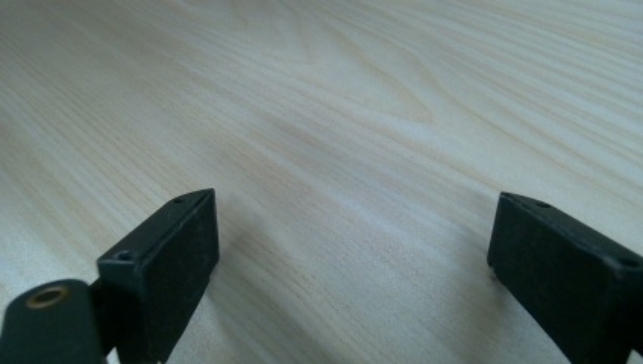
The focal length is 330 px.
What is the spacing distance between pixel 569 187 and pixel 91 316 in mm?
138

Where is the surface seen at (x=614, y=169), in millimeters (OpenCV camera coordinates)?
(104, -4, 116)

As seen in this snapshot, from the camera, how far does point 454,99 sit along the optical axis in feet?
0.434

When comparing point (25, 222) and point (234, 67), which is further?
point (234, 67)

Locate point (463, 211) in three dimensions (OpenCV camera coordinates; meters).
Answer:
(0.047, 0.010, 0.110)

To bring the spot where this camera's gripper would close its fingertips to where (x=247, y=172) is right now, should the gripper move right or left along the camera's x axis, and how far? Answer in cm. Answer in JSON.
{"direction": "left", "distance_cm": 3.5}

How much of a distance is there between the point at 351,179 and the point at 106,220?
0.084 meters

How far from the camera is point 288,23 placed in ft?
0.509

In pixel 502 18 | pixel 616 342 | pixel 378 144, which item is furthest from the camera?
pixel 502 18

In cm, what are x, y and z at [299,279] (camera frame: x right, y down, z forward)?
(-0.7, 3.0, 10.0)

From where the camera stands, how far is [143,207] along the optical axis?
0.112 metres

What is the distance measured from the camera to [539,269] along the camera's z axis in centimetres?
7.1

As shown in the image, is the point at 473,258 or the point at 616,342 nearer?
the point at 616,342

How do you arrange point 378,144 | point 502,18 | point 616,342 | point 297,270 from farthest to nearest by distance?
point 502,18 → point 378,144 → point 297,270 → point 616,342

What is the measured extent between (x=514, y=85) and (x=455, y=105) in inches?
1.11

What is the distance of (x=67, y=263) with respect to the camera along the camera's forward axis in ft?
0.339

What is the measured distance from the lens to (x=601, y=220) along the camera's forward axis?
0.352ft

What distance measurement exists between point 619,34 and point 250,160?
0.173 meters

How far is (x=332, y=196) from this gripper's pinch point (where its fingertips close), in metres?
0.005

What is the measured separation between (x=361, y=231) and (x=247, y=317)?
0.142 feet

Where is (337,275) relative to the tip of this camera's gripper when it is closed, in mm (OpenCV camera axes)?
(-4, 22, -12)

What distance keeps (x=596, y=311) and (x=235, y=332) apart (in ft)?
0.274

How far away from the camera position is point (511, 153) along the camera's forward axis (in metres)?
0.120

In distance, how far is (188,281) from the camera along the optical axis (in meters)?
0.073

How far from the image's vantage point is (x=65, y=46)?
150 millimetres

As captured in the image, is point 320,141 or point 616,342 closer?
point 616,342

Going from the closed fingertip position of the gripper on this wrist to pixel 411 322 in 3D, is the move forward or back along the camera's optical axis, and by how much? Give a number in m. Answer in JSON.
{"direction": "back", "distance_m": 0.018}
